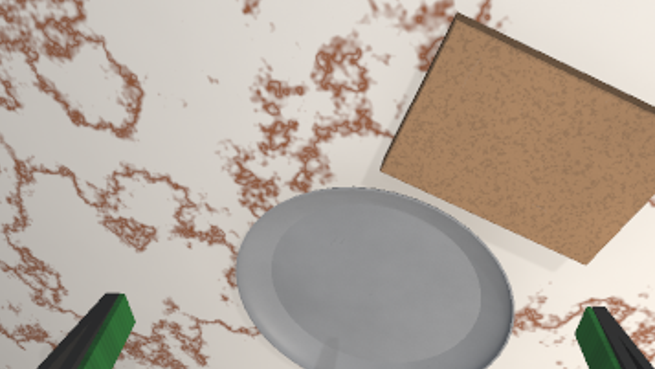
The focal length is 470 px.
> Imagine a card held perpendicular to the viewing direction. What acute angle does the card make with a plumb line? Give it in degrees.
54
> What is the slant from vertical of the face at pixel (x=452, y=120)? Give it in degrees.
90
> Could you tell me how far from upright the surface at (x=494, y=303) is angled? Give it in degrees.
61
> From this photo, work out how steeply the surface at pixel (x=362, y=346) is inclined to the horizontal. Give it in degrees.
0
